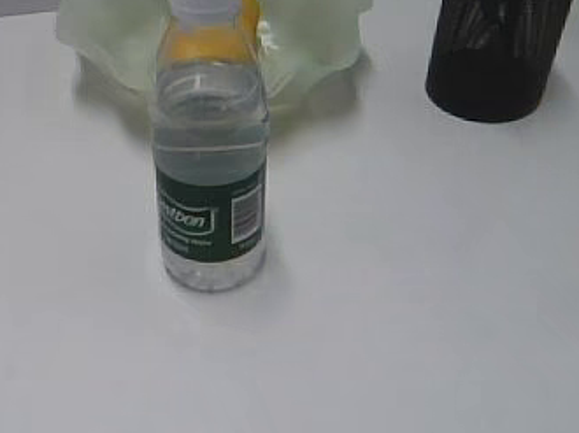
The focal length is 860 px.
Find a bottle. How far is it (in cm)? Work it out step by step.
Location: (209, 195)
Endpoints: (151, 115), (267, 109)
Size in pixels = √((267 − 151)² + (115 − 109)²) = 116 px
Actual size ≈ 5.5 cm
Depth = focal length × actual size / size in pixels = 860 × 5.5 / 116 = 40.8 cm
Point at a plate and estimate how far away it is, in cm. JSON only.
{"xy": [323, 11], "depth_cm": 61.1}
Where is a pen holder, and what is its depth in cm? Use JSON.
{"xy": [499, 37], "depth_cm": 53.8}
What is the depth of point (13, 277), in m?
0.49
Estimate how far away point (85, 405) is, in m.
0.43
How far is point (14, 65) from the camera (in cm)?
63.3
